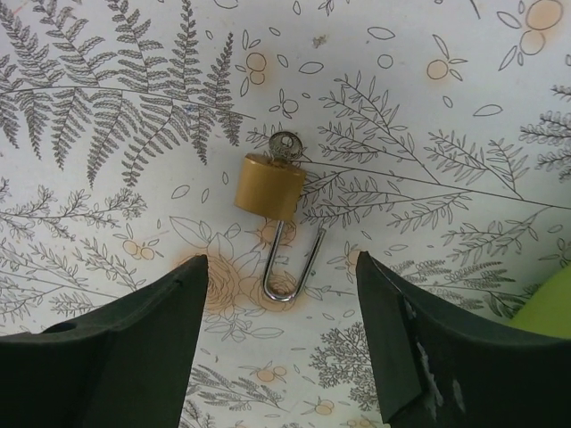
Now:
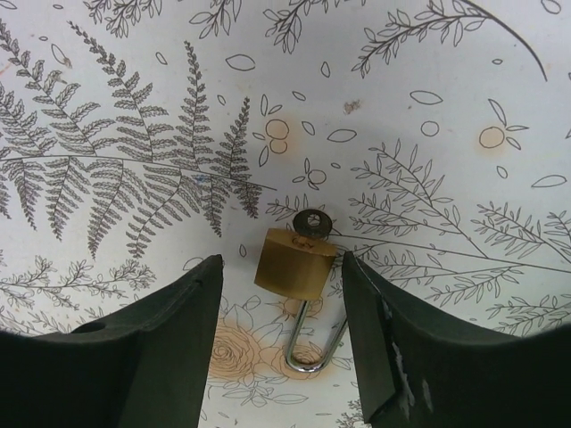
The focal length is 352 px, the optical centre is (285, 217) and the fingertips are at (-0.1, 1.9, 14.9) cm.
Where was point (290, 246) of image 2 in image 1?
[265, 167]
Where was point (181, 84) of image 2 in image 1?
[175, 20]
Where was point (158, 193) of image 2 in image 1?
[152, 122]
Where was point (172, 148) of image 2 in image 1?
[166, 79]
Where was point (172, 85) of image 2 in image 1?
[167, 21]
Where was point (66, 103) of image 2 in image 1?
[75, 37]
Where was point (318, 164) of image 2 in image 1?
[290, 94]
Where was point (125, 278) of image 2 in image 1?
[119, 207]
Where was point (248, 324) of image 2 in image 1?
[229, 253]
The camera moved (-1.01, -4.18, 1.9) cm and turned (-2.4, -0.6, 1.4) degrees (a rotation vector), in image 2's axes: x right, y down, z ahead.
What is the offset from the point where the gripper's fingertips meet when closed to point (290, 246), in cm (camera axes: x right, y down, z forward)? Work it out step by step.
Match in image 1: (265, 167)
Lens distortion: small
With the camera's turn undone = (265, 167) rotated by (2.4, 0.6, -1.4) degrees = (267, 152)
Shift in y = 152 − 246 = -94 px
Pixels from centre = 152 − 217 = -65 px
Depth = (focal length × move down − pixels from centre × move ahead) / shift = (352 × (-4.18) − (-65) × 1.9) / (-94) = (-1471.36 − (-123.5)) / (-94) = -1347.86 / (-94) = 14.3 cm
Right of the camera = (x − centre x) × depth / focal length = (290 − 285) × 14.3 / 352 = 0.2 cm
Down from the camera = (y − centre y) × depth / focal length = (246 − 217) × 14.3 / 352 = 1.2 cm
Offset = (right, down, depth) − fingertips = (0.2, 1.2, 14.3) − (-0.1, 1.9, 14.9) = (0.3, -0.7, -0.6) cm
If I closed now, would that point be between the fingertips? yes
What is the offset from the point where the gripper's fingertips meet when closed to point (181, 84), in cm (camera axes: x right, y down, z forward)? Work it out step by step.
Match in image 1: (175, 20)
Lens distortion: small
With the camera's turn undone = (175, 20) rotated by (2.4, 0.6, -1.4) degrees = (171, 4)
Shift in y = 4 − 84 = -80 px
Pixels from centre = 4 − 217 = -213 px
Depth = (focal length × move down − pixels from centre × move ahead) / shift = (352 × (-4.18) − (-213) × 1.9) / (-80) = (-1471.36 − (-404.7)) / (-80) = -1066.66 / (-80) = 13.3 cm
Right of the camera = (x − centre x) × depth / focal length = (181 − 285) × 13.3 / 352 = -3.9 cm
Down from the camera = (y − centre y) × depth / focal length = (84 − 217) × 13.3 / 352 = -5.0 cm
Offset = (right, down, depth) − fingertips = (-3.9, -5.0, 13.3) − (-0.1, 1.9, 14.9) = (-3.8, -6.9, -1.6) cm
If I closed now, would that point be between the fingertips? no
